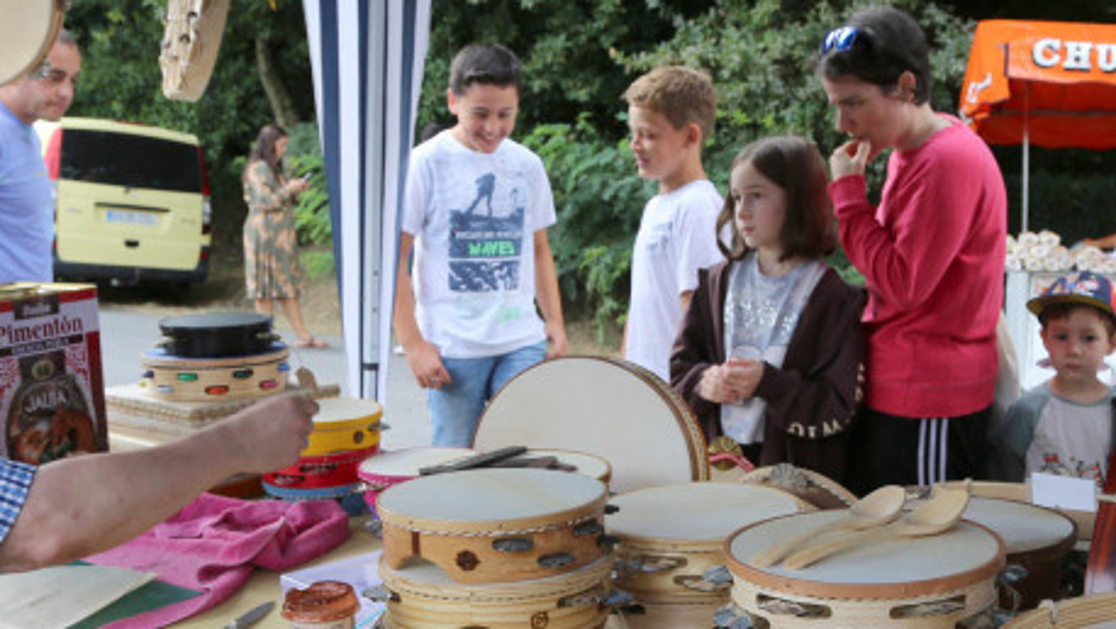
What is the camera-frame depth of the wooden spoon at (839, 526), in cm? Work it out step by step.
Opposite edges: (758, 565), (904, 489)
Physical size parallel to the image plane ≈ 22.3 cm
Apparent size = √((904 − 758)² + (565 − 489)²) = 165 px
Focal length ≈ 1300 px
Distance = focal length × physical size / apparent size = 1300 × 22.3 / 165 = 175.7 cm
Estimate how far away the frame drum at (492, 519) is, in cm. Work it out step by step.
Opposite edges: (382, 533), (604, 516)
Physical size parallel to the image plane ≈ 30.2 cm
Apparent size = √((604 − 382)² + (533 − 516)²) = 223 px
Distance = focal length × physical size / apparent size = 1300 × 30.2 / 223 = 176.1 cm
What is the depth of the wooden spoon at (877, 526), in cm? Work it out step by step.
Opposite edges: (765, 555), (967, 504)
Physical size parallel to the image plane ≈ 27.0 cm
Apparent size = √((967 − 765)² + (555 − 504)²) = 208 px
Distance = focal length × physical size / apparent size = 1300 × 27.0 / 208 = 168.8 cm
